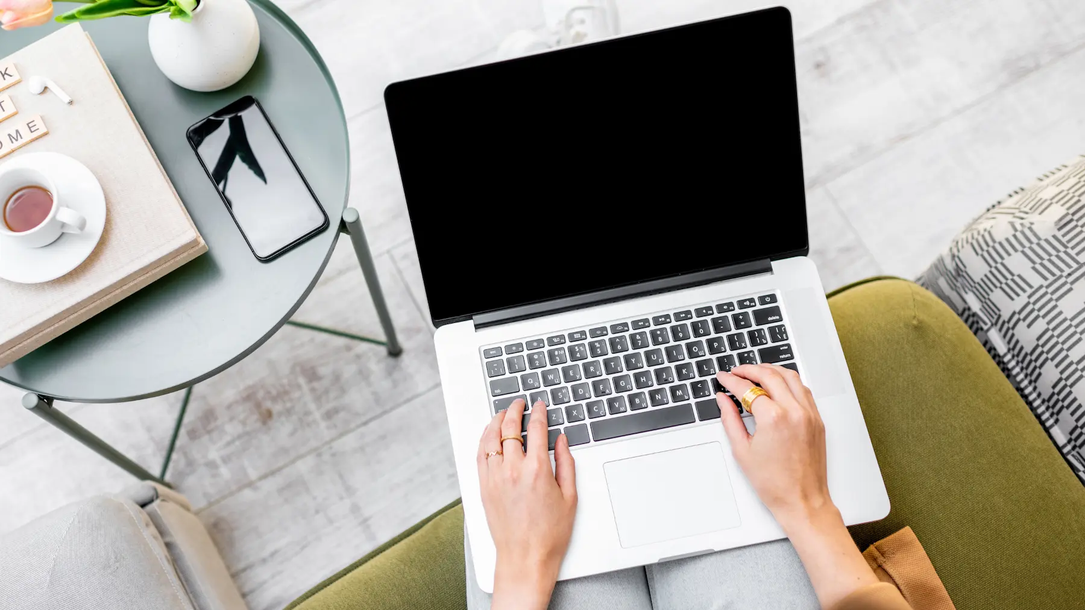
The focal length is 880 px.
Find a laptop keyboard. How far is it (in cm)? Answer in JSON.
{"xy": [637, 368], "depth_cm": 78.1}
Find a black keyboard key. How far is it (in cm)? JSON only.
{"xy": [642, 421], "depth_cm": 76.4}
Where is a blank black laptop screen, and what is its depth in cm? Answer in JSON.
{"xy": [602, 165], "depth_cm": 77.4}
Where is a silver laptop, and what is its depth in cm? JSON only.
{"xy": [628, 276], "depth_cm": 79.0}
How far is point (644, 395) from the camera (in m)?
0.773
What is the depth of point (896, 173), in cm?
120.3
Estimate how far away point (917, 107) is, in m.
1.224
